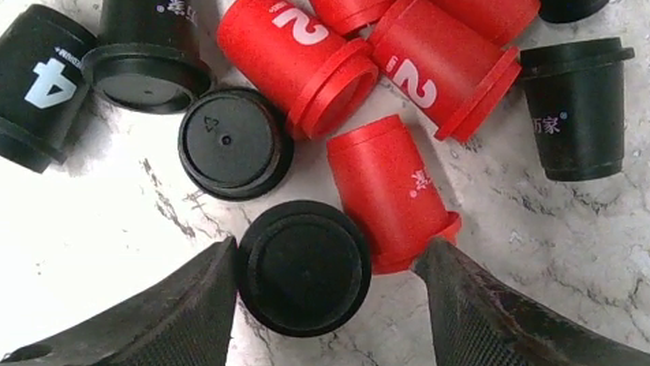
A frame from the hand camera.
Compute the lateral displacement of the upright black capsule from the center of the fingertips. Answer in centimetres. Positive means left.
+0.4
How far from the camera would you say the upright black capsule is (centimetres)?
13.8
